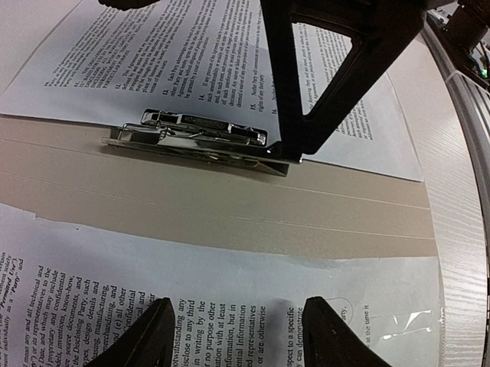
Q1. Give the distance from the end effector fingertips to the sheet at (187,56). In millimetres, please.
A1. 167

